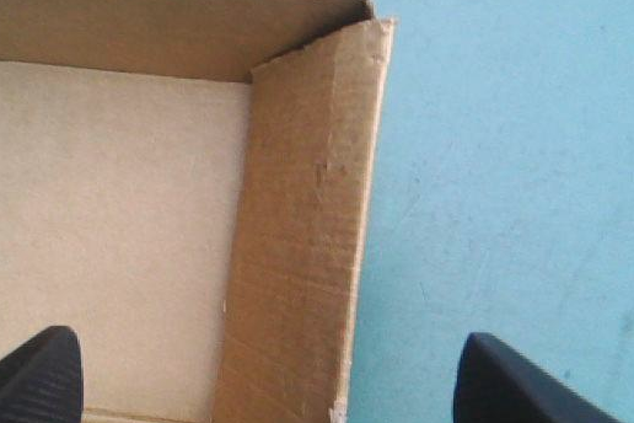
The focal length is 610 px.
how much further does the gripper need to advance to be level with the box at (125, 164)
~19 cm
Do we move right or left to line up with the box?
left
